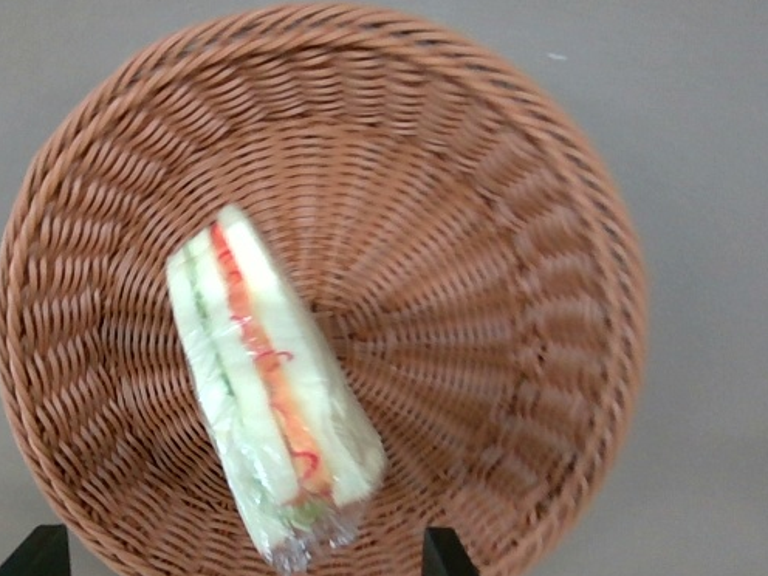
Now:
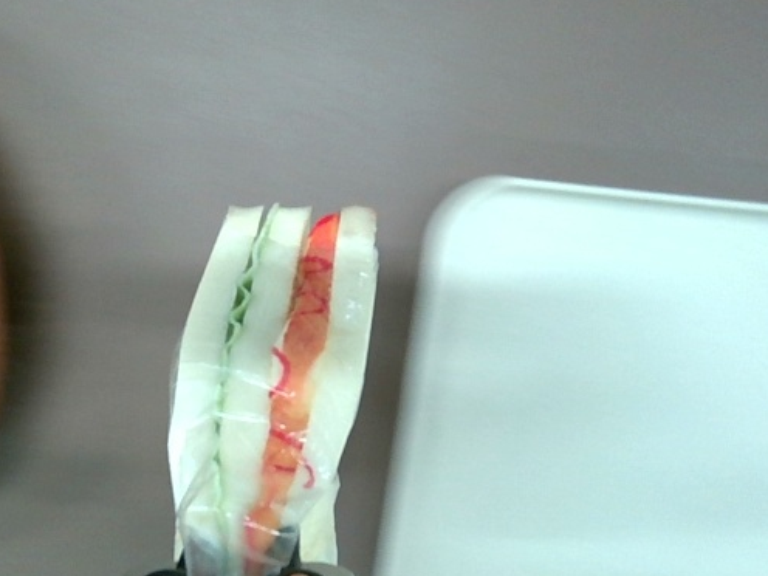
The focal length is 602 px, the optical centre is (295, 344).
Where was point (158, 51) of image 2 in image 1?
[727, 97]
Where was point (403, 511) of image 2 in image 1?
out of view
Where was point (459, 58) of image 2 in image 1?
out of view
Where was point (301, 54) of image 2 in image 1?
out of view
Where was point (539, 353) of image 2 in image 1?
out of view
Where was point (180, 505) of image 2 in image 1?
moved
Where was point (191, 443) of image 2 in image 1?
moved
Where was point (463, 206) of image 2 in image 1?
out of view
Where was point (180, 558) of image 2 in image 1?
on the gripper
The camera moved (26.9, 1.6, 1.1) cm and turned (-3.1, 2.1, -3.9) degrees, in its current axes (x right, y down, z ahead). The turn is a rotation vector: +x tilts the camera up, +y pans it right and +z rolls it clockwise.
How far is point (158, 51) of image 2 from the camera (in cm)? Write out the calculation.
In image 1: (727, 97)
Lens distortion: small
Corrected for the turn = (727, 97) rotated by (3.1, -2.1, 3.9) degrees = (720, 95)
Parallax in x = 720 - 158 = 562 px
Pixels from centre = 720 - 295 = 425 px
Depth = (focal length * move right - pixels from centre * move ahead) / parallax = (602 * 26.9 - 425 * 1.1) / 562 = (16193.8 - 467.5) / 562 = 15726.3 / 562 = 28.0 cm
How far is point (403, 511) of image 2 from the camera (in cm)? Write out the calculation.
In image 1: out of view, so can't triangulate
Depth by eye ~ 33.7 cm
